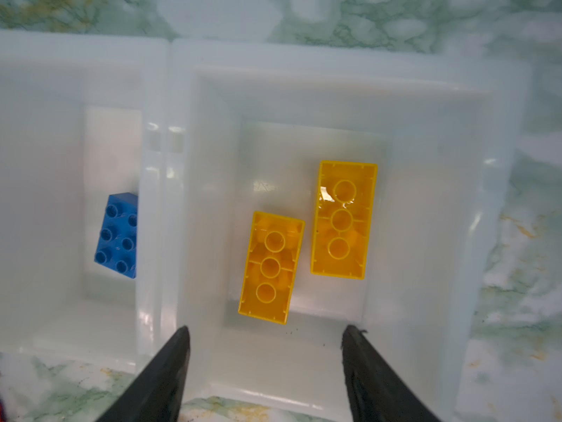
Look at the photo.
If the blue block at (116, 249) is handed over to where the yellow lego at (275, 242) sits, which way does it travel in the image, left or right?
Right.
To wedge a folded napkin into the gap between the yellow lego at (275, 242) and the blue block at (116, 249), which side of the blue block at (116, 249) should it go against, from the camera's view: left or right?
Right.
